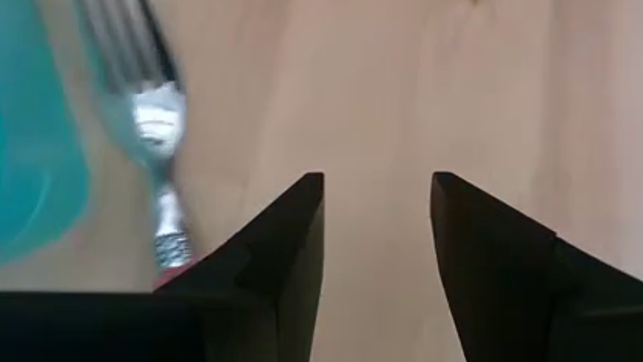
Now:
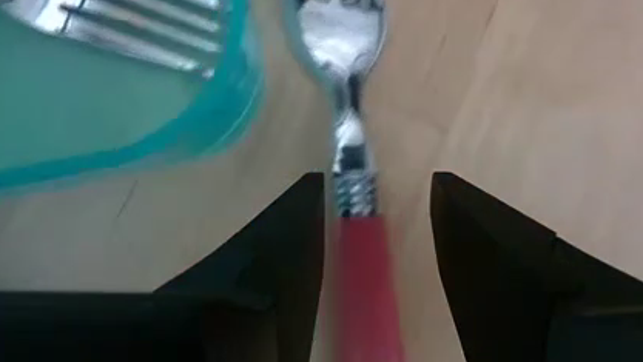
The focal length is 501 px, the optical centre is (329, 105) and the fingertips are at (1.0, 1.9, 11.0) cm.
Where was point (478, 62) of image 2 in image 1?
[265, 124]
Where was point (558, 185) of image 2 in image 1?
[338, 210]
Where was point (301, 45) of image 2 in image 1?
[120, 134]
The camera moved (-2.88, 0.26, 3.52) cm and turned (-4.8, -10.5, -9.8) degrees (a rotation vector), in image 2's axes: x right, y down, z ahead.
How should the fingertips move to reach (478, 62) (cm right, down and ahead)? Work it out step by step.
Same point in image 1: (265, 124)
Lens distortion: small
With the camera's turn undone = (265, 124) rotated by (4.8, 10.5, 9.8) degrees = (358, 79)
Parallax in x = 358 − 478 = -120 px
Pixels from centre = 358 − 329 = 29 px
Depth = (focal length × move right − pixels from centre × move ahead) / parallax = (501 × (-2.88) − 29 × 3.52) / (-120) = (-1442.88 − 102.08) / (-120) = -1544.96 / (-120) = 12.9 cm
Right of the camera = (x − centre x) × depth / focal length = (478 − 329) × 12.9 / 501 = 3.8 cm
Down from the camera = (y − centre y) × depth / focal length = (62 − 105) × 12.9 / 501 = -1.1 cm
Offset = (right, down, depth) − fingertips = (3.8, -1.1, 12.9) − (1.0, 1.9, 11.0) = (2.8, -3.0, 1.9) cm
Between the fingers? no
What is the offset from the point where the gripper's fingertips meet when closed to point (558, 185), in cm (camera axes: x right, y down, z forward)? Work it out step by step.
Same point in image 1: (338, 210)
Lens distortion: small
With the camera's turn undone = (338, 210) rotated by (4.8, 10.5, 9.8) degrees = (415, 176)
Parallax in x = 415 − 558 = -143 px
Pixels from centre = 415 − 329 = 86 px
Depth = (focal length × move right − pixels from centre × move ahead) / parallax = (501 × (-2.88) − 86 × 3.52) / (-143) = (-1442.88 − 302.72) / (-143) = -1745.6 / (-143) = 12.2 cm
Right of the camera = (x − centre x) × depth / focal length = (558 − 329) × 12.2 / 501 = 5.6 cm
Down from the camera = (y − centre y) × depth / focal length = (185 − 105) × 12.2 / 501 = 1.9 cm
Offset = (right, down, depth) − fingertips = (5.6, 1.9, 12.2) − (1.0, 1.9, 11.0) = (4.6, 0.0, 1.2) cm
Between the fingers? maybe
